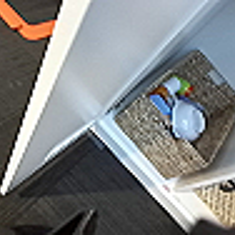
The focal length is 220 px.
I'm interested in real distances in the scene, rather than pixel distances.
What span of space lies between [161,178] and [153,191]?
2.49 inches

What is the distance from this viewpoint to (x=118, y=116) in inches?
32.56

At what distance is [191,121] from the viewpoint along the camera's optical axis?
880mm

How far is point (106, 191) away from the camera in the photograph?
81.1 centimetres

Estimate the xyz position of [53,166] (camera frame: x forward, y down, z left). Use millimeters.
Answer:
(760, 165, 215)

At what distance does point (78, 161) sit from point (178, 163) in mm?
353

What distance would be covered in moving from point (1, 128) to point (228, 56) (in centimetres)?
86.3

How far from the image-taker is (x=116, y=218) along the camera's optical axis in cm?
78.3

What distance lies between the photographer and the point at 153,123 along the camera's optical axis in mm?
736

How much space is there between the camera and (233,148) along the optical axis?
0.730m

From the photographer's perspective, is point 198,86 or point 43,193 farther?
point 198,86

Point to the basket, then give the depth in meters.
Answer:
(186, 118), 0.877 meters

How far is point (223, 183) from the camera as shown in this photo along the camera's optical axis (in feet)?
2.595

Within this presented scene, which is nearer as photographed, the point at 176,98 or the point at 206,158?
the point at 206,158

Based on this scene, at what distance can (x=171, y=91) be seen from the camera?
94.7 centimetres

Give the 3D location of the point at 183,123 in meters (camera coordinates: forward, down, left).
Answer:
(0.874, 0.025, -0.261)

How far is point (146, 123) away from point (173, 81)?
0.899 feet
